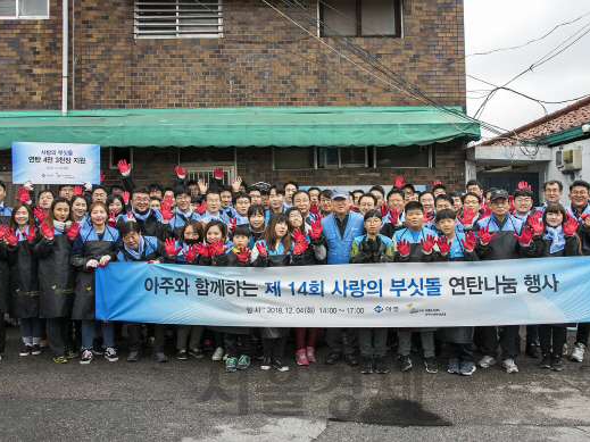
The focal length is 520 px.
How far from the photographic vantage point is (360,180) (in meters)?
9.25

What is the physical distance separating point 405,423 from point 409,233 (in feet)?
6.55

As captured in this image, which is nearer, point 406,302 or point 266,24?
point 406,302

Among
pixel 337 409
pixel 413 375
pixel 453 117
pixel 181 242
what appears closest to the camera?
pixel 337 409

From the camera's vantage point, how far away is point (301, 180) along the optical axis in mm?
9328

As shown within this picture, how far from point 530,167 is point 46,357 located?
849 cm

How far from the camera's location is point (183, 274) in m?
5.69

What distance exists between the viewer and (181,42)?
9522mm

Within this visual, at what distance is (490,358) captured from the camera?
5417mm

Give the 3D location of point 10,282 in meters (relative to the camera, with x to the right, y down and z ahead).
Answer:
(-3.24, 0.70, 5.98)

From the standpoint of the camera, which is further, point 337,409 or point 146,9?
point 146,9

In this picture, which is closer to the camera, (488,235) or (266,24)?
(488,235)

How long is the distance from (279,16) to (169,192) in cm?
433

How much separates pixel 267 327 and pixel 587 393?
3.11 metres

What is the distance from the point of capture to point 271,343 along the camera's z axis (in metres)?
5.51

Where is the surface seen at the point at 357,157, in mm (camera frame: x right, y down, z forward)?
(1138, -1157, 9339)

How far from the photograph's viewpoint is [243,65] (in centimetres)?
947

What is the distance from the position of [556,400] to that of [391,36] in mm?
7096

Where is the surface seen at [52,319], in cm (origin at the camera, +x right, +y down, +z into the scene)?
(-269, 110, 581)

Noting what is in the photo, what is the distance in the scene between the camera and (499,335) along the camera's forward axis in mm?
6180

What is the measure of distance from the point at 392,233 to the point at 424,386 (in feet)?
5.77

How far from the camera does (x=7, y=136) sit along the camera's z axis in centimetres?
823

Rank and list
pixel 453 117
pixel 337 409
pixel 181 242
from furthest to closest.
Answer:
pixel 453 117 > pixel 181 242 > pixel 337 409
